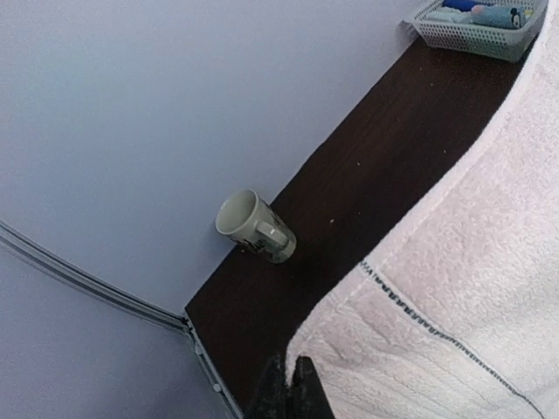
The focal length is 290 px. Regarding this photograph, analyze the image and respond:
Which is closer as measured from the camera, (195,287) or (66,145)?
(66,145)

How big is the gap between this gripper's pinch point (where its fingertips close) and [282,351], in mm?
397

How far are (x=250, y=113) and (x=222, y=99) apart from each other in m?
0.066

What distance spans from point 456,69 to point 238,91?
51.6cm

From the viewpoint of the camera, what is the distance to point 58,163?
1.296ft

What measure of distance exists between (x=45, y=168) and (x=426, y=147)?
2.276 feet

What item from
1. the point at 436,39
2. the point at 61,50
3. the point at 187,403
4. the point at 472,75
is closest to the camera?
the point at 61,50

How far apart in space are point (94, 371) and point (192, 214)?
35.4 centimetres

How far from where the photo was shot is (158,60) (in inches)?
16.76

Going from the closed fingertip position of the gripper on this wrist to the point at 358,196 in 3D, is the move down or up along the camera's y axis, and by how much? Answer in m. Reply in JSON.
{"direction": "up", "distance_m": 0.094}

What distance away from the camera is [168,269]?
0.595m

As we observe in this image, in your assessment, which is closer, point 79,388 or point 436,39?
point 79,388

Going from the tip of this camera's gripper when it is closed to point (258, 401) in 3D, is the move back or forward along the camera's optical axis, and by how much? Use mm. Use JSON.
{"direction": "back", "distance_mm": 28}

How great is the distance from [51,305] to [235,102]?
49.7 cm

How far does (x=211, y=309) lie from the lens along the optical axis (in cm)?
59.6

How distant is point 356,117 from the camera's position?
0.666 meters

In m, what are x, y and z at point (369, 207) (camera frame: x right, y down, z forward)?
(0.147, -0.020, 0.514)

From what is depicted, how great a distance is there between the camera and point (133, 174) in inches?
18.97

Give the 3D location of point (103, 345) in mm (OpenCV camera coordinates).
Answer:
(-307, 211, 395)

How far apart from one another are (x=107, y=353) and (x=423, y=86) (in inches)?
33.07

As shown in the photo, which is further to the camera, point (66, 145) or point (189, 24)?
point (189, 24)

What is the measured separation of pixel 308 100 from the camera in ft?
2.034

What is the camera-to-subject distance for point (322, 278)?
48.9 cm

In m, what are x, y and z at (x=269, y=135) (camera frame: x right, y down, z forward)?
(-0.037, -0.175, 0.604)

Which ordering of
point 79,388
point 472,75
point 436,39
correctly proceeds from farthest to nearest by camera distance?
point 436,39 > point 472,75 > point 79,388

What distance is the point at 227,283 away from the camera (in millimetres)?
612

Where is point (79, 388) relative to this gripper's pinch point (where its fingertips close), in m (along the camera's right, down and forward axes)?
(-0.277, 0.173, 0.184)
